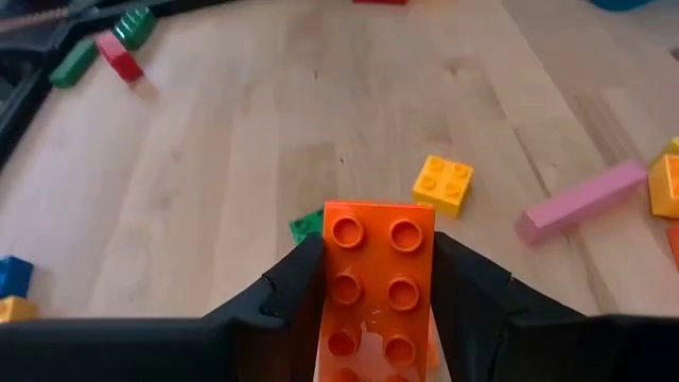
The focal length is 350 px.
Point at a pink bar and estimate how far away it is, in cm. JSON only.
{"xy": [588, 197], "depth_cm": 19.9}
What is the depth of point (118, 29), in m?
0.430
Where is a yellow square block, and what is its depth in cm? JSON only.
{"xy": [441, 184], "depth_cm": 22.7}
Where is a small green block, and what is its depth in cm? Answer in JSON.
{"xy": [308, 224], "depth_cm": 22.8}
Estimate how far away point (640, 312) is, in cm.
18.4
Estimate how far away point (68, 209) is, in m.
0.304
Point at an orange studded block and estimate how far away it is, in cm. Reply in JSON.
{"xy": [378, 235], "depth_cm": 9.8}
